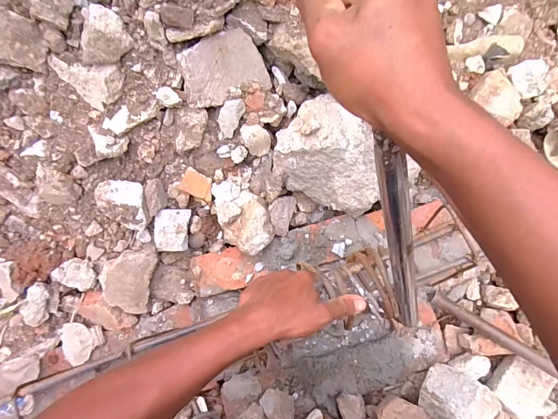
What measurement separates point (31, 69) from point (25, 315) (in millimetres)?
419

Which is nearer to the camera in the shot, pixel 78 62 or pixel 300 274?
pixel 300 274

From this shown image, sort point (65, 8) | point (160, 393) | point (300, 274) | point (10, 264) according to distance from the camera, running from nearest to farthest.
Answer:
point (160, 393) < point (300, 274) < point (65, 8) < point (10, 264)

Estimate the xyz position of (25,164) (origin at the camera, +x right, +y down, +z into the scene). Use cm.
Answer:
(-42.9, -7.6, 59.7)

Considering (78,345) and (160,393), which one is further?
(78,345)

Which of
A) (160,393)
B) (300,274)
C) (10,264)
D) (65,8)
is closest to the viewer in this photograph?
(160,393)

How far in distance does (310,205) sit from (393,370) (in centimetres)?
32.6

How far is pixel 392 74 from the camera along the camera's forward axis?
0.647 feet

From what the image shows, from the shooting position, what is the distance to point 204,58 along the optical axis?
56.4 centimetres

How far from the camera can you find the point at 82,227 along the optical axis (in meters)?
0.619

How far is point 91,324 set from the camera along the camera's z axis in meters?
0.665

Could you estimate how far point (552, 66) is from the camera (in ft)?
2.205

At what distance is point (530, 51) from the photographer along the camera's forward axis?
681 millimetres

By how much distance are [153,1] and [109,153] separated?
235 mm

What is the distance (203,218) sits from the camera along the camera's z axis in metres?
0.652

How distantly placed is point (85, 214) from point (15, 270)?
0.138 meters

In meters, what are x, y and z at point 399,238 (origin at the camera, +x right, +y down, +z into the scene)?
(0.123, 0.030, 0.365)

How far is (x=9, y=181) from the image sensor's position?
59.4cm

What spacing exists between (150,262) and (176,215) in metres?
0.091

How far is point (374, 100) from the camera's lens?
0.207 m

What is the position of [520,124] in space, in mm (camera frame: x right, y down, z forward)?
(455, -161, 673)

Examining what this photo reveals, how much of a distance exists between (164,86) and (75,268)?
0.350 meters

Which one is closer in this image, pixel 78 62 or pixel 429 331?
pixel 78 62
